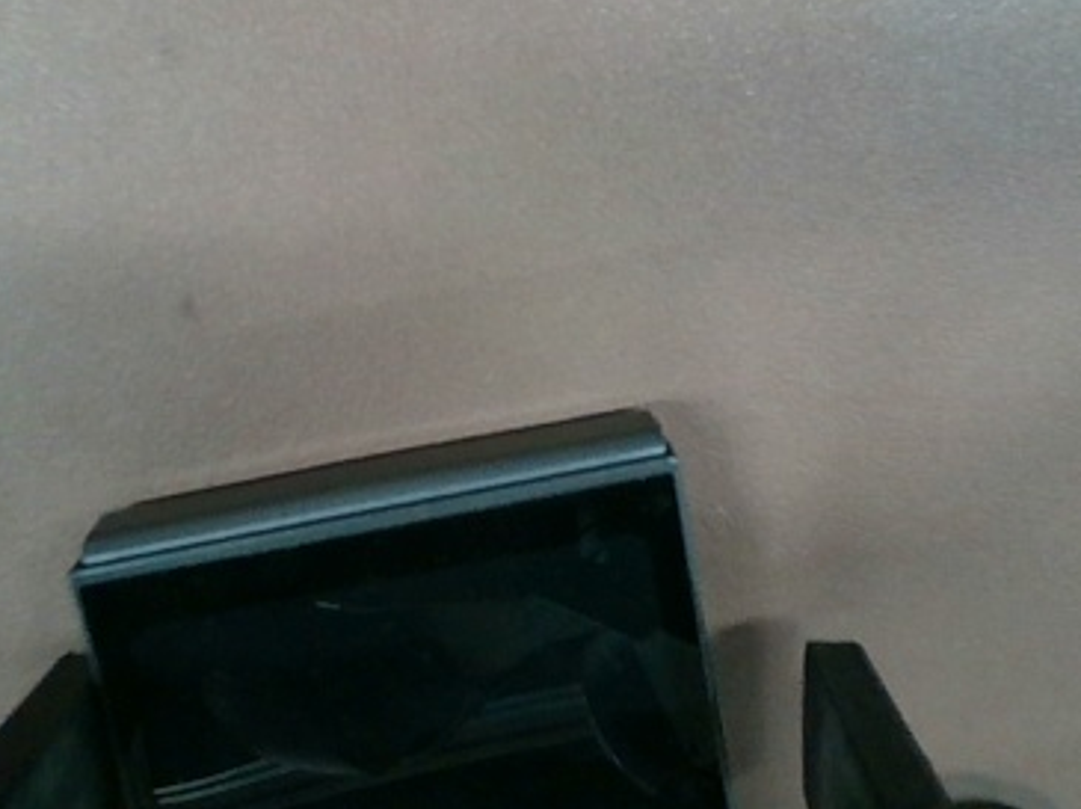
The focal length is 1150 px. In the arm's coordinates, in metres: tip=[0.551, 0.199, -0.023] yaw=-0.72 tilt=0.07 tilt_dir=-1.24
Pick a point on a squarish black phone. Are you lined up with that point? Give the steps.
Squarish black phone: pixel (416, 697)
Spot straight below the gripper: (470, 669)
Offset right in the picture ~ -0.007 m
Offset up in the picture ~ 0.011 m, ignoring height (the point only appears below the landing spot because of the viewpoint)
Picture right, in the arm's axes = (cos(yaw), sin(yaw)) = (cos(-0.72), sin(-0.72)) = (0.752, -0.659)
Picture up, in the arm's axes = (-sin(yaw), cos(yaw)) = (0.659, 0.752)
Move = offset right * picture right + offset up * picture up = -0.007 * (0.752, -0.659) + 0.011 * (0.659, 0.752) = (0.002, 0.013) m
New position = tip + move = (0.551, 0.199) + (0.002, 0.013) = (0.553, 0.212) m
Length of the move = sqrt(0.002**2 + 0.013**2) = 0.013 m
Lined up (within 0.02 m)? 0.013 < 0.02, so yes
